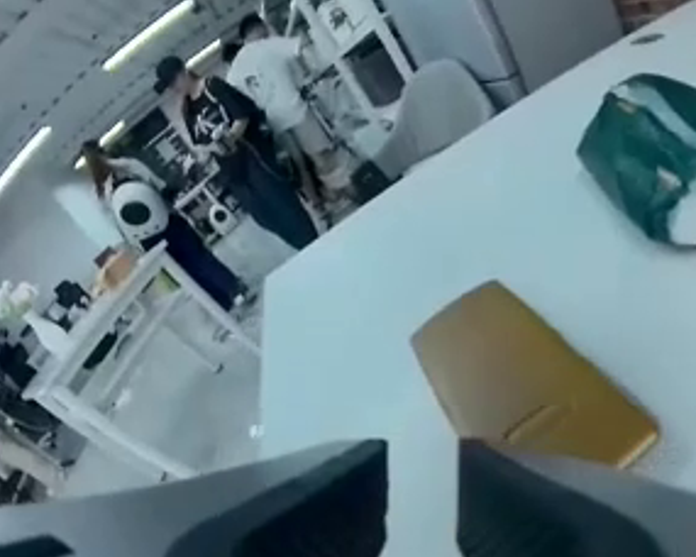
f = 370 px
Is the spot at pixel 348,106 at less than 5.4 m from the camera? (yes/no) Yes.
how far away is the spot at pixel 338,20 from the spot at pixel 575,213
Use metres. A rough figure will do. 1.8
Let me know the depth of the spot at pixel 330,20. Use metres. A rough figure will do. 1.6
